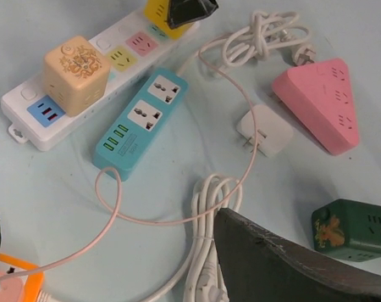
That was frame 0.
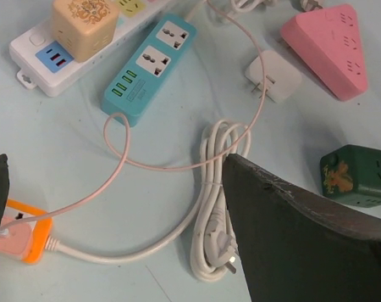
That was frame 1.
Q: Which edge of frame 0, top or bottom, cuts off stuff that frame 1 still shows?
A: Bottom
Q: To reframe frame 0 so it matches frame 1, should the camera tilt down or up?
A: Down
